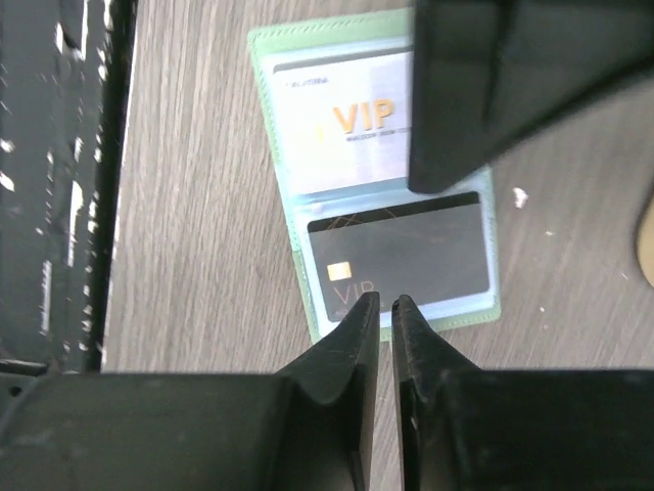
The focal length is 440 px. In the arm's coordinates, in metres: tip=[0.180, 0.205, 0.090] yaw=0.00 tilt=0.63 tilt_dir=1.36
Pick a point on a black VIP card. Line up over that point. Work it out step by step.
Black VIP card: at (402, 250)
Where the gripper would land: (363, 250)
Offset right in the picture ≈ 0.019 m
Offset up in the picture ≈ 0.000 m
Picture right, in the arm's axes = (cos(yaw), sin(yaw)) = (cos(0.00), sin(0.00)) = (1.000, 0.000)
Picture up, in the arm's axes = (-sin(yaw), cos(yaw)) = (0.000, 1.000)
Move = offset right × picture right + offset up × picture up = 0.019 × (1.000, 0.000) + 0.000 × (0.000, 1.000) = (0.019, 0.000) m
Goal = tip + move = (0.180, 0.205) + (0.019, 0.000) = (0.199, 0.205) m
Distance to move = √(0.019² + 0.000²) = 0.019 m
Lined up before the move (within 0.02 m)? 0.019 < 0.02, so yes
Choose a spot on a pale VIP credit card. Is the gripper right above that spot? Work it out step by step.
Pale VIP credit card: at (338, 94)
Where the gripper would land: (363, 250)
Offset right in the picture ≈ -0.011 m
Offset up in the picture ≈ 0.072 m
Picture right, in the arm's axes = (cos(yaw), sin(yaw)) = (cos(0.00), sin(0.00)) = (1.000, 0.000)
Picture up, in the arm's axes = (-sin(yaw), cos(yaw)) = (0.000, 1.000)
Move = offset right × picture right + offset up × picture up = -0.011 × (1.000, 0.000) + 0.072 × (0.000, 1.000) = (-0.011, 0.072) m
Goal = tip + move = (0.180, 0.205) + (-0.011, 0.072) = (0.169, 0.277) m
Distance to move = √((-0.011)² + 0.072²) = 0.073 m
Lined up (within 0.02 m)? 0.073 ≥ 0.02, so no
